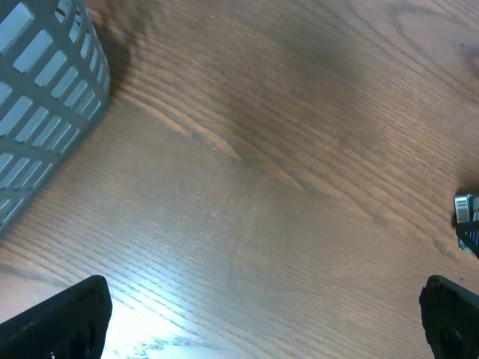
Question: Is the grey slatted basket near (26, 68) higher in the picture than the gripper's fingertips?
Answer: yes

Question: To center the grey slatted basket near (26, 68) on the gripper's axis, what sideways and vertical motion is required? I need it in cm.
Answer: 12.7 cm to the left and 5.1 cm up

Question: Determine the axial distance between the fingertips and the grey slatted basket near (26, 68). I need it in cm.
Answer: approximately 11.1 cm

